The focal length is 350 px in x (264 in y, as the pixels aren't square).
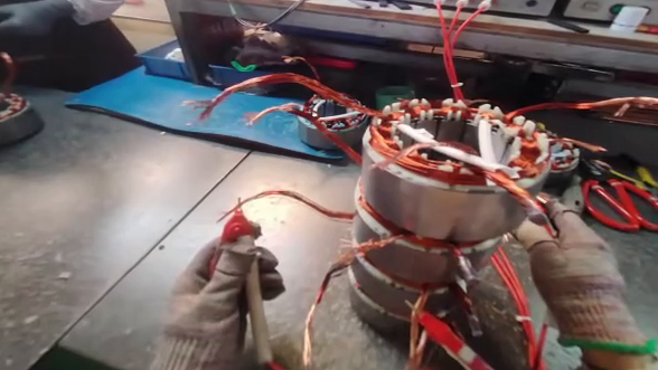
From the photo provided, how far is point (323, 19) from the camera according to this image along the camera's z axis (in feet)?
1.67

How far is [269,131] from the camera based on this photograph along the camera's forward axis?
610 millimetres

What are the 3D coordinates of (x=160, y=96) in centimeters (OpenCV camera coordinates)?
(-35.9, -24.7, 73.2)

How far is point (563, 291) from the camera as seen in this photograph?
11.84 inches

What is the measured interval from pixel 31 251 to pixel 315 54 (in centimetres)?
68.2

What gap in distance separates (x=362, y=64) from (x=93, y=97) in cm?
60.9

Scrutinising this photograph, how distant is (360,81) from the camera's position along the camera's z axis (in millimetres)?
787

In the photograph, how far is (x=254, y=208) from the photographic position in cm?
54.9

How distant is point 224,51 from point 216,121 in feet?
0.74

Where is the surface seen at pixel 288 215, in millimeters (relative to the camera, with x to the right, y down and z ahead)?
(-54, 49, 532)

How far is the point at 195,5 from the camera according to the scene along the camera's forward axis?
1.836 ft

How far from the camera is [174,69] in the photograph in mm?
763

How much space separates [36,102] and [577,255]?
0.99 meters

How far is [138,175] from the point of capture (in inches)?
23.18

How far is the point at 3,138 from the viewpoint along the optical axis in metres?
0.62

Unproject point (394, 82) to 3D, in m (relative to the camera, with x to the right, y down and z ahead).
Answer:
(0.155, -0.317, 0.778)
